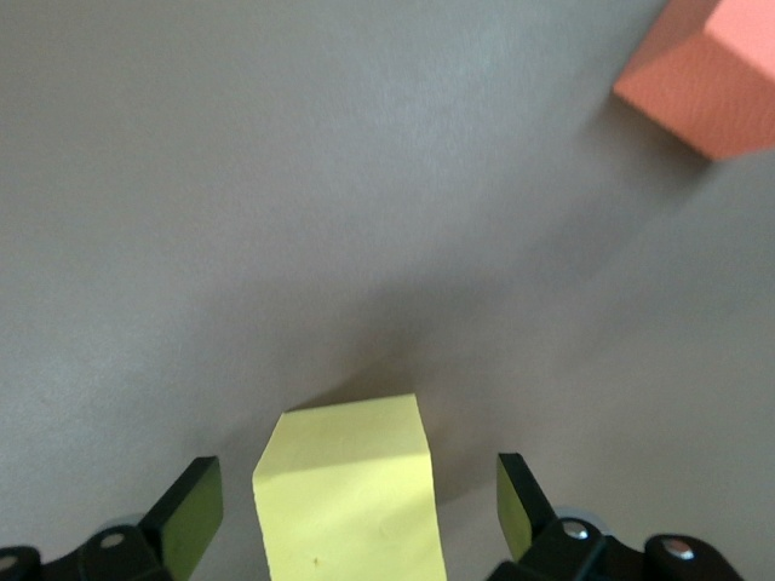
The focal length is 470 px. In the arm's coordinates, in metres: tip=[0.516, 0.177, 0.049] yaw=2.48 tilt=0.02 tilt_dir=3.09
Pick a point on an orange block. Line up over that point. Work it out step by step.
Orange block: pixel (710, 79)
Where the gripper would land: (360, 450)
Offset right in the image ≈ 0.130 m
Offset up in the image ≈ 0.134 m
Image right, in the arm's axes = (cos(yaw), sin(yaw)) = (cos(2.48), sin(2.48)) = (-0.789, 0.614)
Image up, in the arm's axes = (-sin(yaw), cos(yaw)) = (-0.614, -0.789)
Move = offset right × image right + offset up × image up = 0.130 × (-0.789, 0.614) + 0.134 × (-0.614, -0.789) = (-0.185, -0.026) m
New position = tip + move = (0.516, 0.177) + (-0.185, -0.026) = (0.331, 0.151) m
Length of the move = √((-0.185)² + (-0.026)²) = 0.187 m
Already lined up (within 0.02 m)? 0.187 ≥ 0.02, so no
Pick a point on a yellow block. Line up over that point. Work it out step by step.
Yellow block: pixel (349, 494)
Where the gripper would land: (360, 450)
Offset right in the image ≈ -0.004 m
Offset up in the image ≈ -0.013 m
Image right, in the arm's axes = (cos(yaw), sin(yaw)) = (cos(2.48), sin(2.48)) = (-0.789, 0.614)
Image up, in the arm's axes = (-sin(yaw), cos(yaw)) = (-0.614, -0.789)
Move = offset right × image right + offset up × image up = -0.004 × (-0.789, 0.614) + (-0.013) × (-0.614, -0.789) = (0.011, 0.008) m
New position = tip + move = (0.516, 0.177) + (0.011, 0.008) = (0.527, 0.185) m
Length of the move = √(0.011² + 0.008²) = 0.014 m
Already lined up (within 0.02 m)? 0.014 < 0.02, so yes
